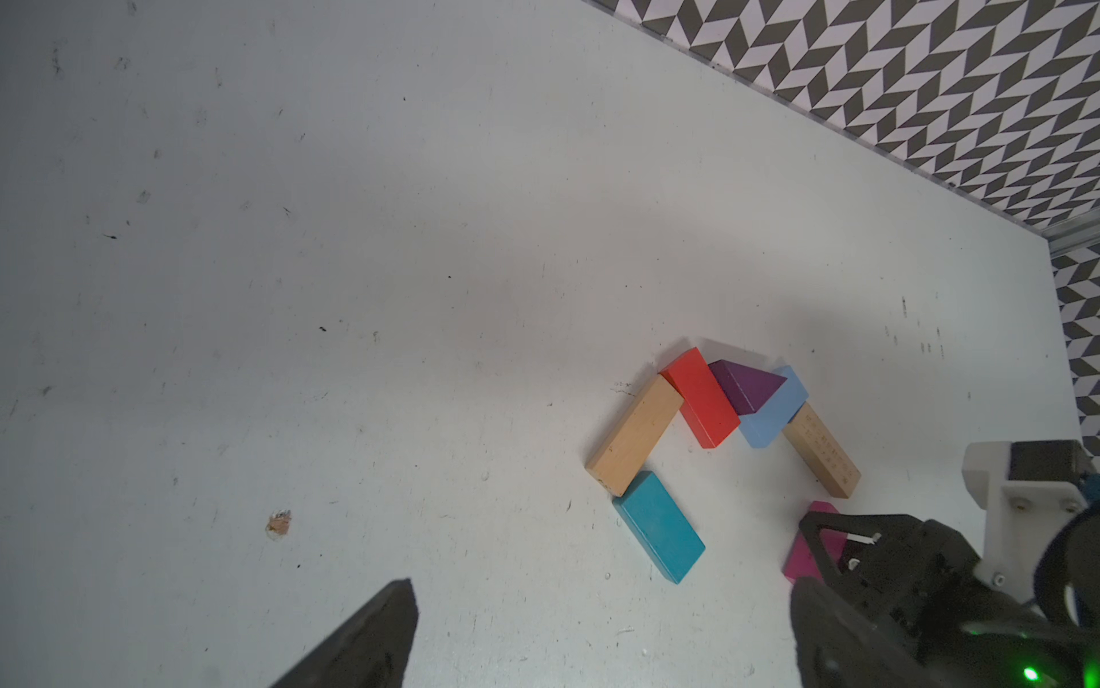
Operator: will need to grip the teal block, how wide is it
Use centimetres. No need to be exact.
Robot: about 3 centimetres
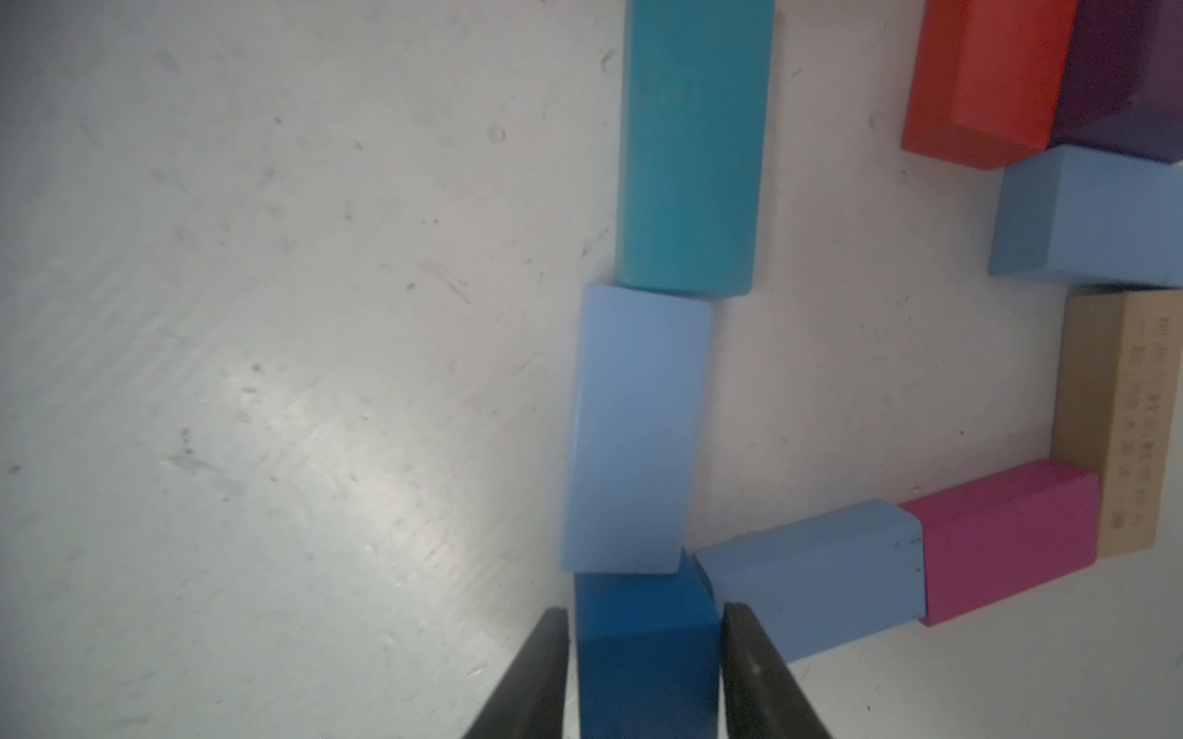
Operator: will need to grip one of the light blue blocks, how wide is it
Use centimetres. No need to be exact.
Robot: about 3 centimetres
